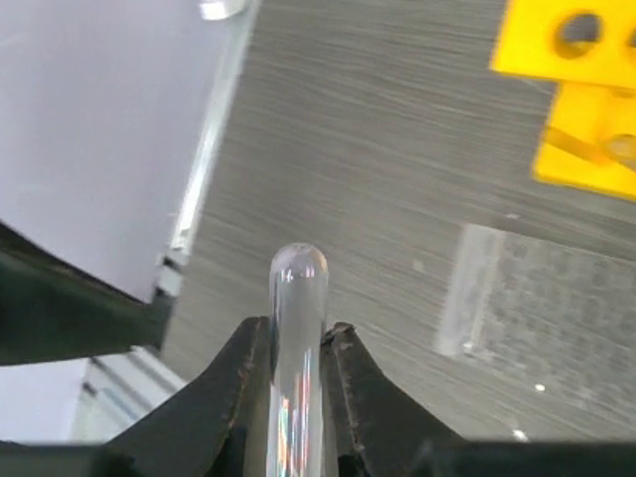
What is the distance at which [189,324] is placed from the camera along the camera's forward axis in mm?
572

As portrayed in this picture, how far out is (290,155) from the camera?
1.681ft

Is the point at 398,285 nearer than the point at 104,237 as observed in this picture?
Yes

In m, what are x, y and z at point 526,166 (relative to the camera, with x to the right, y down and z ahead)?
(0.121, -0.041, 0.389)

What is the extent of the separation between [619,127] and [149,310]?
0.845 feet

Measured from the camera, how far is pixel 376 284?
0.45m

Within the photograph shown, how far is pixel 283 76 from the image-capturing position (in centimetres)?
52.3

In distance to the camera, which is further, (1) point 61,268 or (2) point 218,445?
(1) point 61,268

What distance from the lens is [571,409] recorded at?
0.36 meters

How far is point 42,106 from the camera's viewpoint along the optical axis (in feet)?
1.78

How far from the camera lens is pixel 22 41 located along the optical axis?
0.52 meters

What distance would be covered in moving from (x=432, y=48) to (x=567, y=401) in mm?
233

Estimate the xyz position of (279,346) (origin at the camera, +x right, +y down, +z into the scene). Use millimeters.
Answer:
(-8, 22, 136)

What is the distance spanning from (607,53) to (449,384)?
0.21 m

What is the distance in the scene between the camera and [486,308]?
393mm

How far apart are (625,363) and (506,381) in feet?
0.23

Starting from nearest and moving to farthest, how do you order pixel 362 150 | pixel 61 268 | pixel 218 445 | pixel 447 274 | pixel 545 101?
pixel 218 445 < pixel 61 268 < pixel 545 101 < pixel 447 274 < pixel 362 150

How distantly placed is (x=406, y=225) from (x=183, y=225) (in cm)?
25.0

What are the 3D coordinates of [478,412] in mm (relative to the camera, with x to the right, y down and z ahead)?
(95, 103, 395)

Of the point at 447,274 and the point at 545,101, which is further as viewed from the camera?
the point at 447,274

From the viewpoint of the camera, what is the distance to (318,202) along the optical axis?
0.49 m

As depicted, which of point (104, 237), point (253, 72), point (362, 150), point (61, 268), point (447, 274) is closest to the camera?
point (61, 268)

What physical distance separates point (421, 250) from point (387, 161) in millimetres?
66
